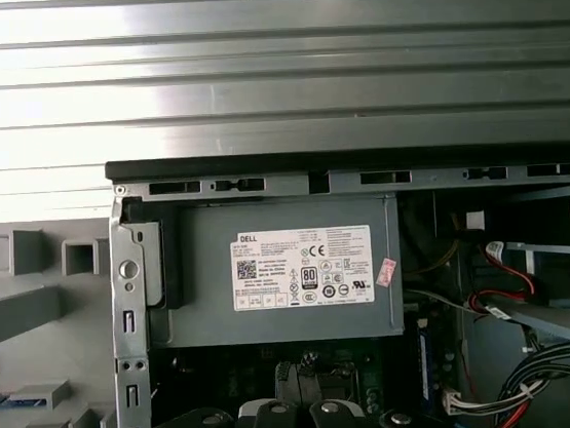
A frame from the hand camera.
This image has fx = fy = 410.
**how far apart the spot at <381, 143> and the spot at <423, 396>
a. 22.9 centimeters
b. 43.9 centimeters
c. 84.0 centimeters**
a

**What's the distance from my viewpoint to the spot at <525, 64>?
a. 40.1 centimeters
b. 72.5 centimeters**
a

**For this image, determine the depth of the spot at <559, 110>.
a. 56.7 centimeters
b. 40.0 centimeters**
b

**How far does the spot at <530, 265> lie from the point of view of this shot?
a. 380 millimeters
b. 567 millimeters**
a

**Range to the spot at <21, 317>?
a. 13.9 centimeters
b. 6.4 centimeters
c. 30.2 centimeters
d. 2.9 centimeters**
c

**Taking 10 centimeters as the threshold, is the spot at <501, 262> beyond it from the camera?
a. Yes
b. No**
a

